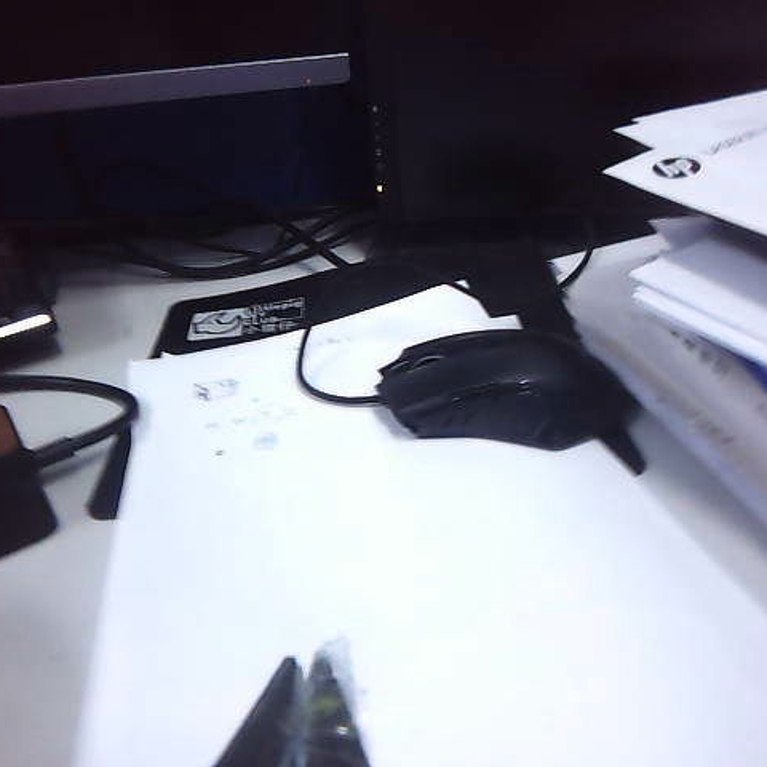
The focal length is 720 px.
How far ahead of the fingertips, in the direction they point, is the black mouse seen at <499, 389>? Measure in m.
0.230 metres.
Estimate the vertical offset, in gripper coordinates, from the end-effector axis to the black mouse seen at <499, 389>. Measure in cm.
Down: 10.1 centimetres.
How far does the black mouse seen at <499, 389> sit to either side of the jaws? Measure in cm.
Right: 6.4 centimetres.
